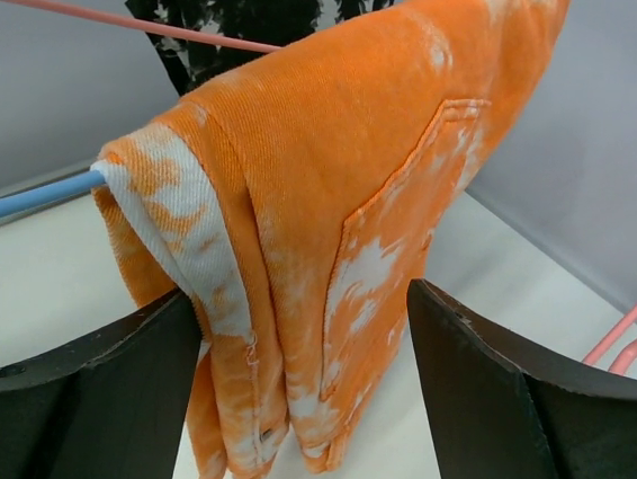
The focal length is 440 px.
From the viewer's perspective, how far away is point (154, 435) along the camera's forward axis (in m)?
0.103

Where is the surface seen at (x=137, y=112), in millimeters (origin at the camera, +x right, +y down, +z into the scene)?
(-245, -173, 591)

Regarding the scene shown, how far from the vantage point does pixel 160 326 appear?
106 mm

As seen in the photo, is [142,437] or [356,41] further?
[356,41]

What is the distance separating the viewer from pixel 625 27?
44.5cm

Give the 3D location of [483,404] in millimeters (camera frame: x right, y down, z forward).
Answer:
(33, 33, 89)

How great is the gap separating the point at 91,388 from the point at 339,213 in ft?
0.307

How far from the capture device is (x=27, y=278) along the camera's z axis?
1.548ft

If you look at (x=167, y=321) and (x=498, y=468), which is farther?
(x=167, y=321)

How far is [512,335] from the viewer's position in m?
0.099

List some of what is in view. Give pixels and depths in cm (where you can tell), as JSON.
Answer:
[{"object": "blue hanger", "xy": [25, 200]}, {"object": "trousers", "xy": [341, 183], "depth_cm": 14.5}]

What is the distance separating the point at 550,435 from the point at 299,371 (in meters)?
0.130

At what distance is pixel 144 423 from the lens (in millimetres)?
98

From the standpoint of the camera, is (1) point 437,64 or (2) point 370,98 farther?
(1) point 437,64

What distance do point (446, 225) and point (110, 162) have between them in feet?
1.807

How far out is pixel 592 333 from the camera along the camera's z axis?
0.519m

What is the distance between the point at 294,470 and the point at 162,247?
1.102 feet

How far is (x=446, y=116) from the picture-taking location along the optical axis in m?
0.185
